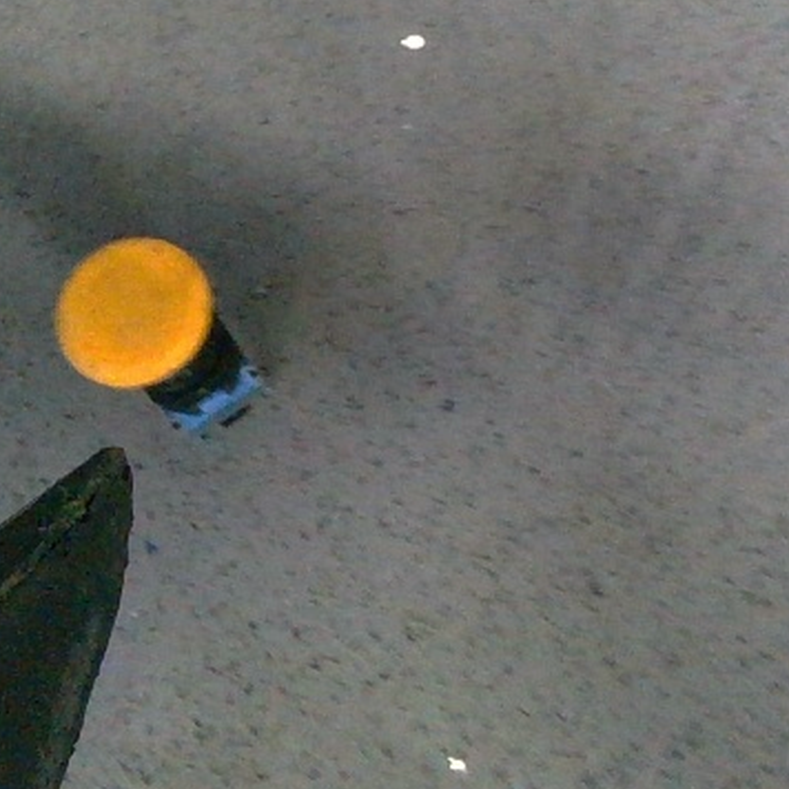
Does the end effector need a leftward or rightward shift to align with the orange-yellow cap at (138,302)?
Left
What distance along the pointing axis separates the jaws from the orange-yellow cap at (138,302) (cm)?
10.5 centimetres
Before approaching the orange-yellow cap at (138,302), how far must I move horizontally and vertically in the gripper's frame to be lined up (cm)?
Left by 7.7 centimetres and down by 4.1 centimetres
